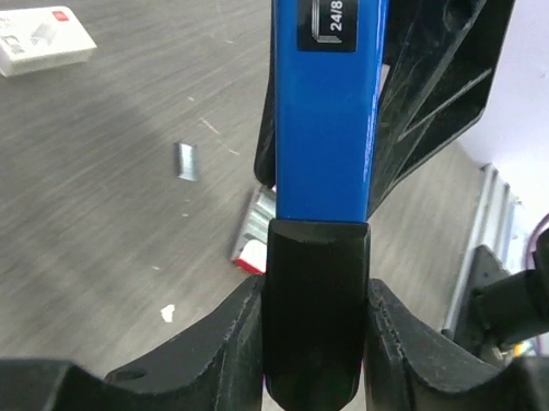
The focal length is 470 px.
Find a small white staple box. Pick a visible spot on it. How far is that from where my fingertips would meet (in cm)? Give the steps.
Where the fingertips would meet: pixel (312, 287), depth ≈ 14.9 cm
Small white staple box: pixel (32, 40), depth ≈ 26.5 cm
Forward = object depth − fingertip depth = 26.5 − 14.9 = 11.6 cm
Right of the fingertips ≈ -16.1 cm
Down from the fingertips ≈ -12.5 cm
Straight-line distance = √(forward² + right² + down²) = √(11.6² + (-16.1)² + (-12.5)²) = 23.5 cm
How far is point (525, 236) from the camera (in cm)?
69.2
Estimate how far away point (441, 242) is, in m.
0.518
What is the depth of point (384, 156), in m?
0.162
